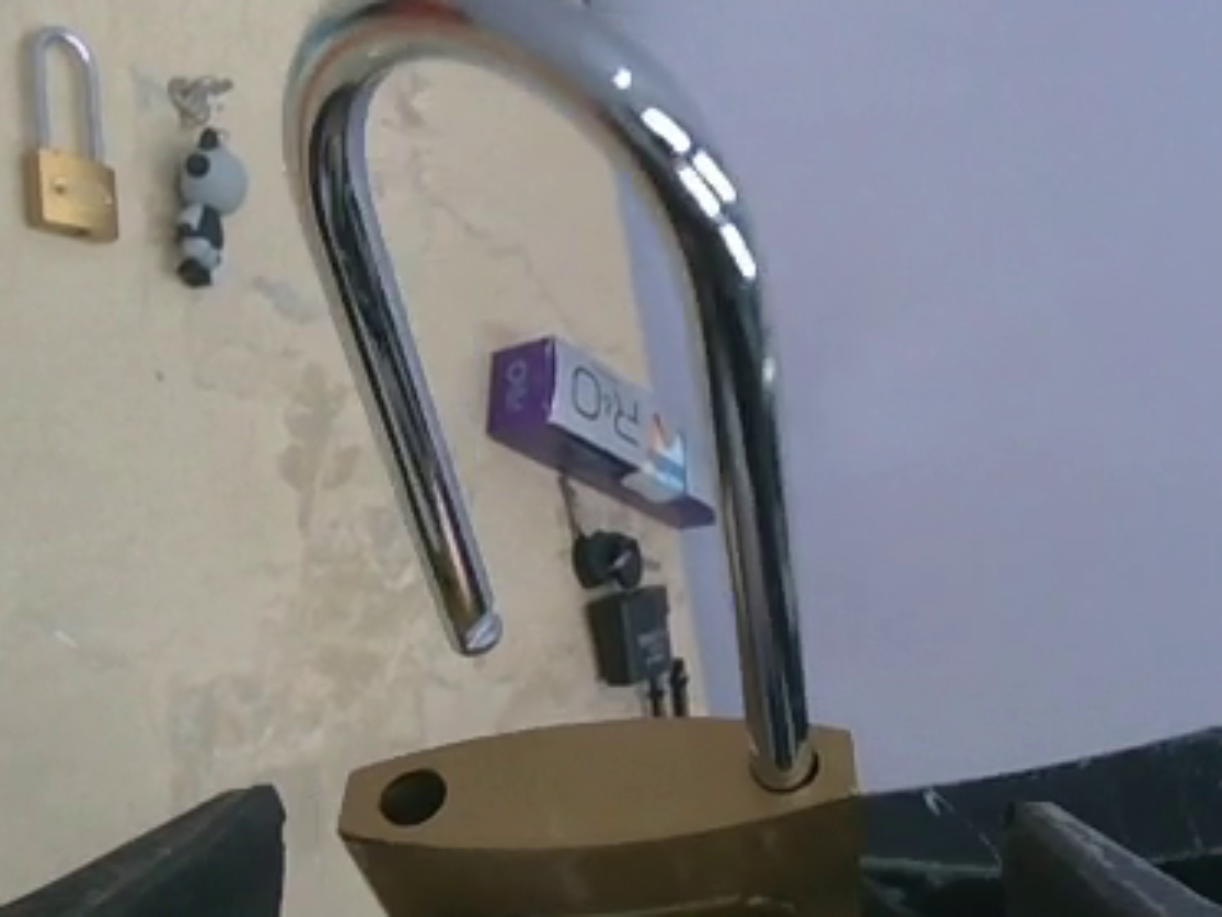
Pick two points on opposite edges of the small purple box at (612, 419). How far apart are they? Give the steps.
Actual size: about 6.0 cm
Opposite edges: (581, 482), (631, 382)
Size in the image = sqrt((631 - 581)^2 + (482 - 382)^2) = 112 px
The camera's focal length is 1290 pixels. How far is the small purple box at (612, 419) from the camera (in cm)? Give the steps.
Distance from the camera = focal length * actual size / size in the image = 1290 * 6.0 / 112 = 69.1 cm
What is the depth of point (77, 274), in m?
0.454
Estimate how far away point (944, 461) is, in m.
0.775
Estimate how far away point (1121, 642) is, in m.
0.744
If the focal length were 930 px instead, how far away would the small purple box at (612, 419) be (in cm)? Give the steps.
Distance from the camera = focal length * actual size / size in the image = 930 * 6.0 / 112 = 49.8 cm
